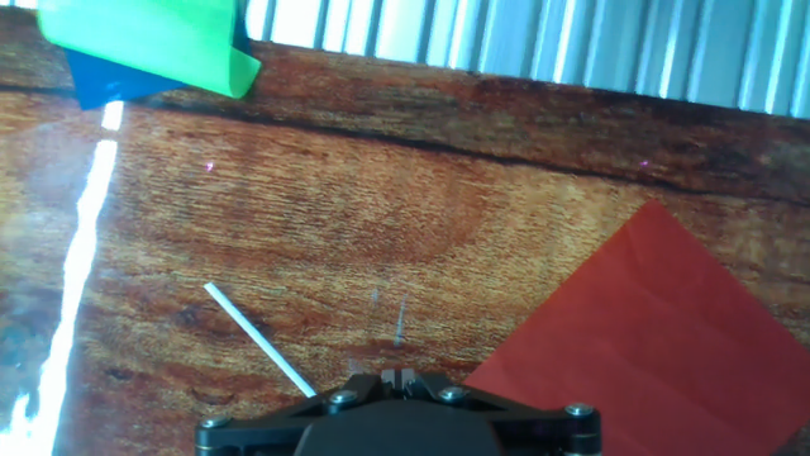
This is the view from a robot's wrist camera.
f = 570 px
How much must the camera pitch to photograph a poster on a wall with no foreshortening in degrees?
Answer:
84°
